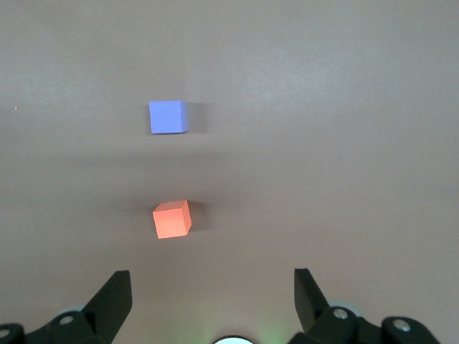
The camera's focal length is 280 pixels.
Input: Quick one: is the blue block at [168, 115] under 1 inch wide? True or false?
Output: False
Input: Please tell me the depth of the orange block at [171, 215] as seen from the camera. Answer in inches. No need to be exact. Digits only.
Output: 22
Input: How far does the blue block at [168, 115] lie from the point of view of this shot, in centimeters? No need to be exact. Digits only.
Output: 52
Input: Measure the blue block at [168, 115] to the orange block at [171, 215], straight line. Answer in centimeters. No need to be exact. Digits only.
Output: 20
